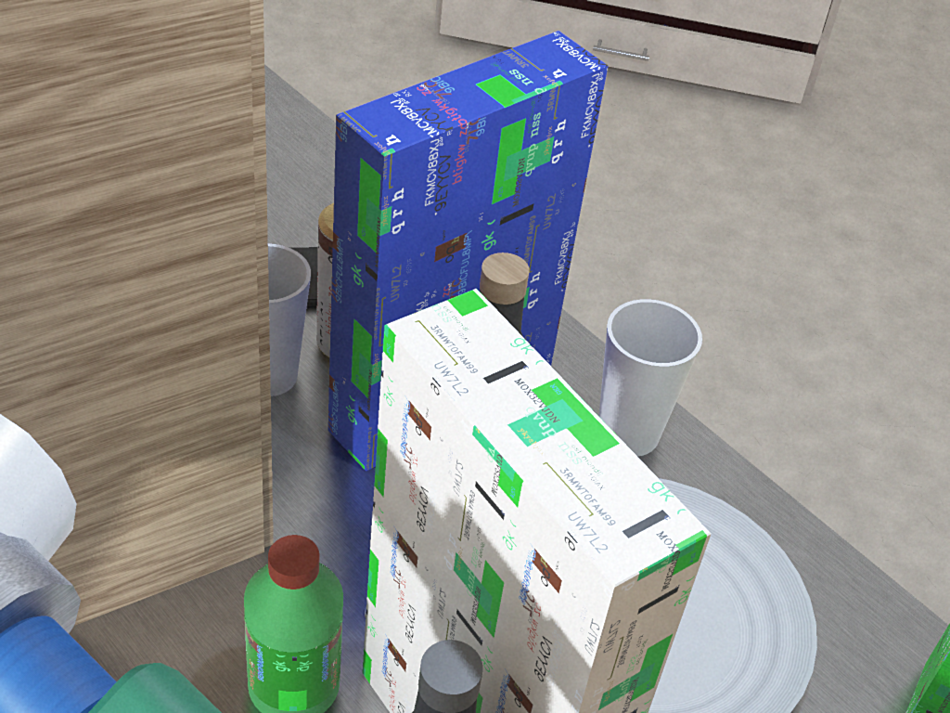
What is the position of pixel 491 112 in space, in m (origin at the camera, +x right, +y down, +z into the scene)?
(0.010, -0.154, 0.863)

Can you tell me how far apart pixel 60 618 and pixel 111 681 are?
0.166 ft

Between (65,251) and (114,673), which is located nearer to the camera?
(65,251)

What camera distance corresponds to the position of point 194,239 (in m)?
0.74

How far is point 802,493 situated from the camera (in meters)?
2.04

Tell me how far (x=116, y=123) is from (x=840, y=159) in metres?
2.20

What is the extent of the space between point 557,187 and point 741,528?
28.4 centimetres

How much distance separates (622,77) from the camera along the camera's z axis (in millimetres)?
2793

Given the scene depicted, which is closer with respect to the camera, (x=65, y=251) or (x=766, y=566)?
(x=65, y=251)

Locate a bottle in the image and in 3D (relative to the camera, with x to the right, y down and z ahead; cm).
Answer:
[293,630], at (-10.7, 16.2, 80.7)

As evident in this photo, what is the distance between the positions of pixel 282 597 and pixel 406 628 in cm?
7.6

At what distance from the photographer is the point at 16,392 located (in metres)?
0.75

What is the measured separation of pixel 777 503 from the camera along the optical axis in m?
1.04

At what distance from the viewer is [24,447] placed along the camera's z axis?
616 millimetres

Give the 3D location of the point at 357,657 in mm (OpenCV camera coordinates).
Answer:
(-79, 202, 915)

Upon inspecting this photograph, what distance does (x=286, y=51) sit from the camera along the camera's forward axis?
2.75m

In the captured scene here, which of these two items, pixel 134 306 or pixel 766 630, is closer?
pixel 134 306

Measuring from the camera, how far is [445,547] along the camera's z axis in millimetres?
715
